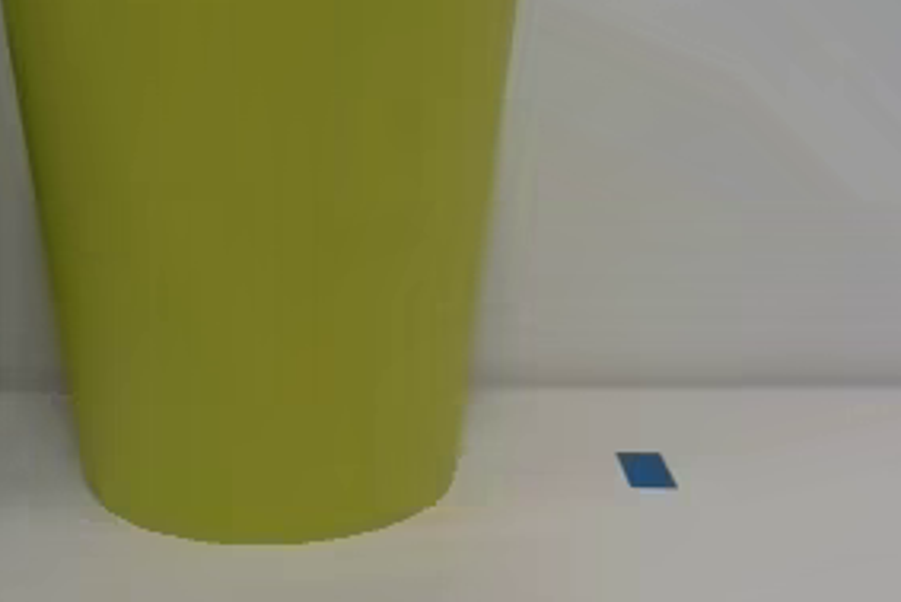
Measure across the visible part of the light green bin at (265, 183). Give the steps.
Physical size ≈ 16.5 cm
Edge pixels: (39, 208), (485, 208)
Size in the image = 485 - 39 = 446 px
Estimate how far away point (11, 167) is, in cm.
59.6
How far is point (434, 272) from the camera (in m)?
0.45
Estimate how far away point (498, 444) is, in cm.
55.5
